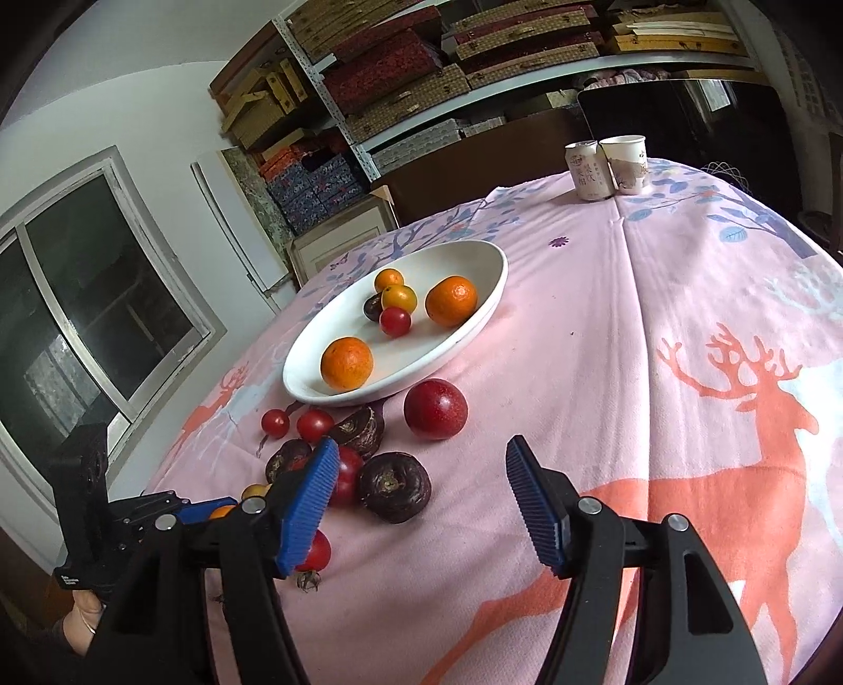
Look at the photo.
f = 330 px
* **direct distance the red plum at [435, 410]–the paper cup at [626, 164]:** 436 millimeters
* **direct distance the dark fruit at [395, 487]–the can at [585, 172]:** 475 millimeters
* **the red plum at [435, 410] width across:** 40 millimeters
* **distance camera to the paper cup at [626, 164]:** 330 millimeters
